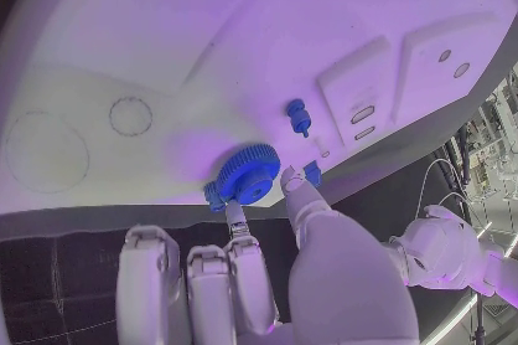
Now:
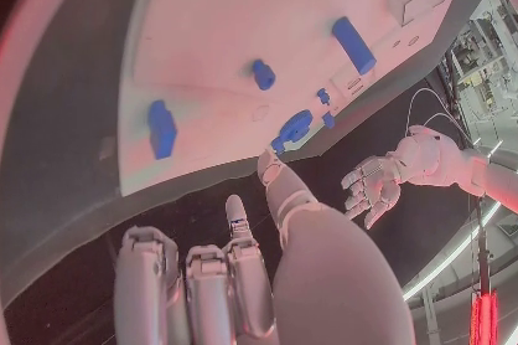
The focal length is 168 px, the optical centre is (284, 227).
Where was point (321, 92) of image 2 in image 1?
[295, 107]
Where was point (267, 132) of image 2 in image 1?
[183, 169]
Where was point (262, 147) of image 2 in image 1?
[188, 193]
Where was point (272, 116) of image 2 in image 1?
[175, 135]
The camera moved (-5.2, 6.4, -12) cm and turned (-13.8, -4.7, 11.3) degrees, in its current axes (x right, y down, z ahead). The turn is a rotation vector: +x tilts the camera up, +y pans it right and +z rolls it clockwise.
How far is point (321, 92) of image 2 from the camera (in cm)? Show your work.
Match in image 1: (295, 107)
Lens distortion: too large to triangulate
Estimated depth ≈ 20.3 cm
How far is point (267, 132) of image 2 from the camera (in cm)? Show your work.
Match in image 1: (183, 169)
Lens distortion: too large to triangulate
Estimated depth ≈ 23.0 cm
